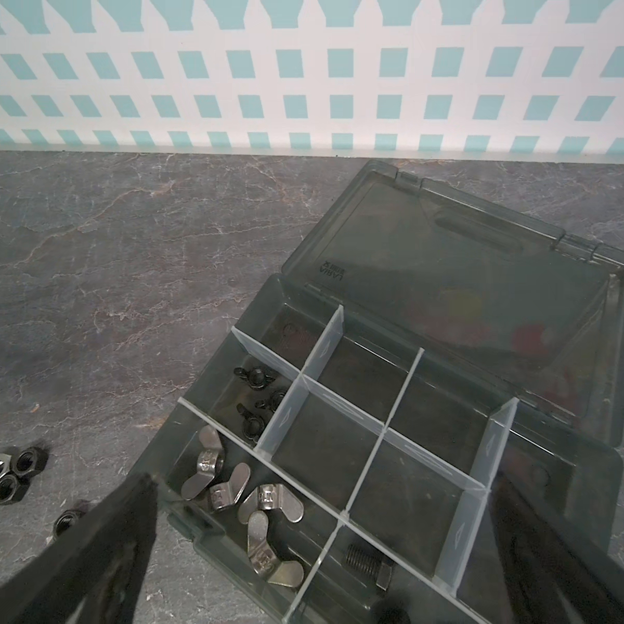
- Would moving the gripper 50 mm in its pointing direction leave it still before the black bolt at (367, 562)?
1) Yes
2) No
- 1)
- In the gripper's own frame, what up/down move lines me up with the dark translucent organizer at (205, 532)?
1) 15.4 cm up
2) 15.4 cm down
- 2)
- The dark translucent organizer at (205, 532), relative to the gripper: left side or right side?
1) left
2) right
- 1)
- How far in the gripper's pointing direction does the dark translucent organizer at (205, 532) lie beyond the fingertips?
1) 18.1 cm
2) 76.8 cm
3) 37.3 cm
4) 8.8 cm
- 4)
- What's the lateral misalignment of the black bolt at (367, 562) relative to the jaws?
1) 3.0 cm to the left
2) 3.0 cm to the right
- 2)
